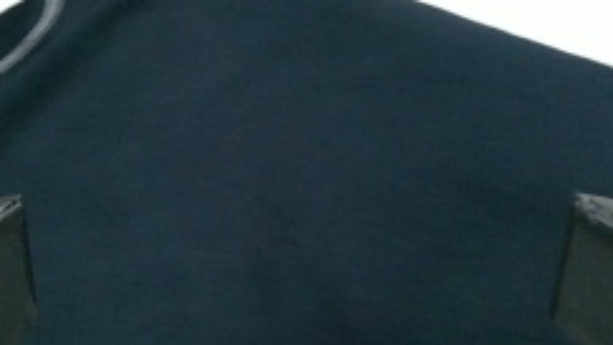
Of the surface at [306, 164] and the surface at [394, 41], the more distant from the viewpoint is the surface at [394, 41].
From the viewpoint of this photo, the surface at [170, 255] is 19.7 centimetres away.
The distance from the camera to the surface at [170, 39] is 28.4 centimetres.
